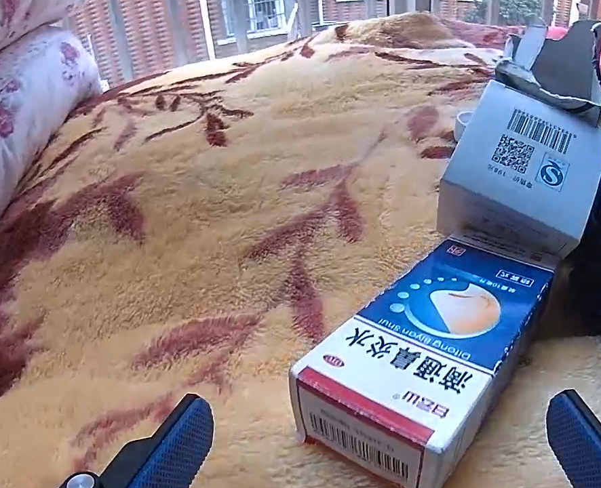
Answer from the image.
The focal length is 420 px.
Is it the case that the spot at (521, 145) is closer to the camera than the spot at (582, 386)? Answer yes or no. No.
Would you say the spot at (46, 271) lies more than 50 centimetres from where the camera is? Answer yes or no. No.
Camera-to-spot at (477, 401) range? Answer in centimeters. Roughly 9.6 centimetres.
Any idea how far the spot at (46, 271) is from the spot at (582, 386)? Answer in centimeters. Around 30.6 centimetres.
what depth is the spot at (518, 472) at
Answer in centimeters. I'd estimate 10.4 centimetres.
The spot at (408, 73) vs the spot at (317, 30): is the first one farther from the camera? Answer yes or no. No.
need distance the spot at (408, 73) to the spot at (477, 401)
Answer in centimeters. About 38.1 centimetres apart.
